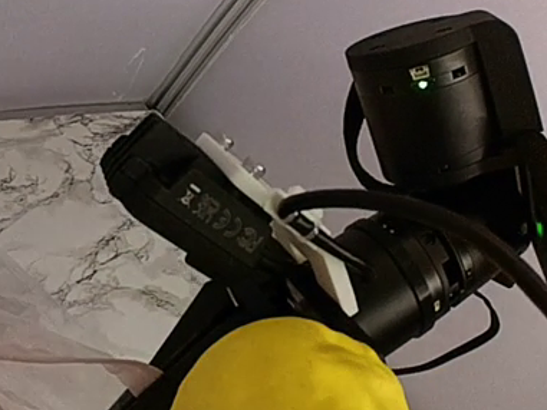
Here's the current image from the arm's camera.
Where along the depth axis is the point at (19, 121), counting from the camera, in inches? 21.0 inches
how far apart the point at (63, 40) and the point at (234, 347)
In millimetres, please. 532 millimetres
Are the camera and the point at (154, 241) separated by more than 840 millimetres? no
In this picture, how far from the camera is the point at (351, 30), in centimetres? 61.2 centimetres
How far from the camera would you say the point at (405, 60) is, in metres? 0.166 metres
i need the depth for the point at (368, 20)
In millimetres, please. 596 millimetres
